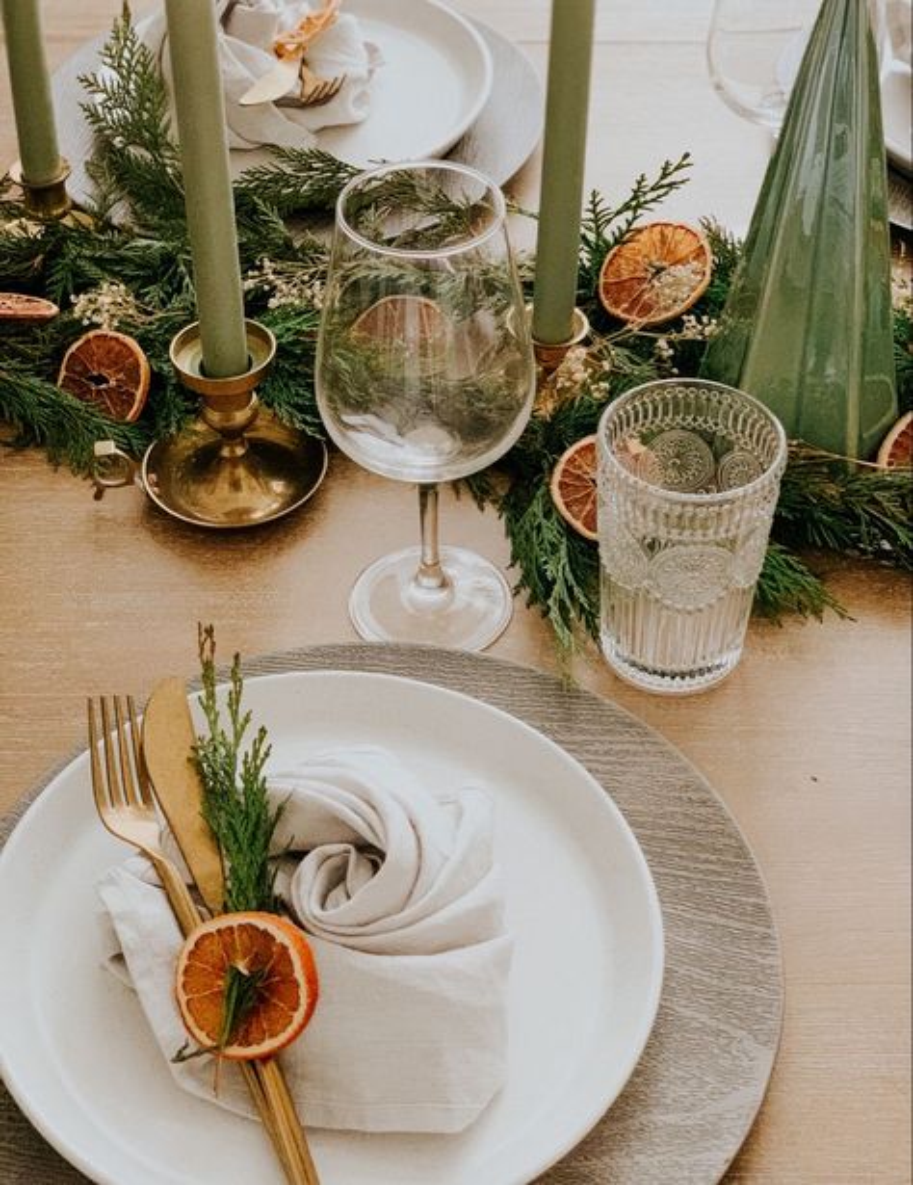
open gripper how much for the water glass @ [682, 526] (millimeters)? Digits only.

74

I need the width of the gold knife @ [182, 787]. [millimeters] Digits only.

18

How wide does the hand have to open to take the wine glass @ [424, 380] (millimeters)? Digits only.

92

What would the gray charger plate @ [476, 149] measure tip to tip (millimeters)? Digits only.

281

Edge to edge, how wide is the folded linen napkin @ [366, 947] (millimeters)? Digits only.

146

